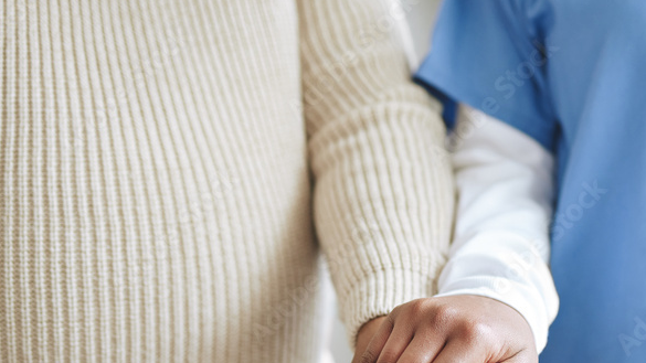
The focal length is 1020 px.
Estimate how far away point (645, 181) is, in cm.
75.2
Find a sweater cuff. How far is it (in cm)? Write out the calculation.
Position in the image: (382, 295)
Edges: (340, 313), (437, 268)
Size in the image = sqrt((437 - 340)**2 + (313 - 268)**2) = 107 px
Actual size ~ 7.4 cm
Depth = focal length * actual size / size in the image = 1020 * 7.4 / 107 = 70.5 cm
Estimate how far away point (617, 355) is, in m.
0.768
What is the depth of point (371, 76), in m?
0.799
